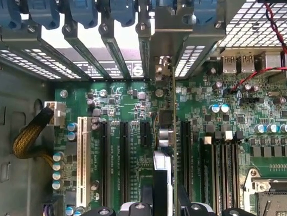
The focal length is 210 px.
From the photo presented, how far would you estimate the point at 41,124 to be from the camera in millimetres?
163

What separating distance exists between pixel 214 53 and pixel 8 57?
0.165 meters

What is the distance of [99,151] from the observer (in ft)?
0.721

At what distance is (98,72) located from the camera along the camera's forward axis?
7.79 inches

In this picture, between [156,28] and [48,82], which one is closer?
[156,28]

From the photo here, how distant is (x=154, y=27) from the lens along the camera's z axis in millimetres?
114

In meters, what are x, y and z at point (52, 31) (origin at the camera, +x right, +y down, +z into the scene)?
(-0.051, -0.043, 0.120)

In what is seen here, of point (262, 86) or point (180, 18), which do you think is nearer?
point (180, 18)

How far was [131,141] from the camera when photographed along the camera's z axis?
22.0 centimetres

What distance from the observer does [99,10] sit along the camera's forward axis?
113 mm

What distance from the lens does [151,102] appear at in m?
0.223

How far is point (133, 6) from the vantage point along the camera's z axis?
10.6cm

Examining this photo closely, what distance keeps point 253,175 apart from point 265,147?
31 mm

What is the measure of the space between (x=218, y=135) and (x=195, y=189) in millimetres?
61

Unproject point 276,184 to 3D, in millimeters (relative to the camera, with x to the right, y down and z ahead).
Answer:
(132, 76, 209)

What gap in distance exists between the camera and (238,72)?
0.212 m

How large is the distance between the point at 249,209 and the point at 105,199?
14.4 cm

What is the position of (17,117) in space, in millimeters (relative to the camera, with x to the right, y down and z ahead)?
(-105, 8, 177)

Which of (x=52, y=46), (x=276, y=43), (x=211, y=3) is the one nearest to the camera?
(x=211, y=3)

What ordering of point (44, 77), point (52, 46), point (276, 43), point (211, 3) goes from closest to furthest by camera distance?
1. point (211, 3)
2. point (52, 46)
3. point (276, 43)
4. point (44, 77)

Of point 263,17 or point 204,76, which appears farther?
point 204,76

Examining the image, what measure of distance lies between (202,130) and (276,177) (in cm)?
8.7

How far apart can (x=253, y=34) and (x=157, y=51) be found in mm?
81
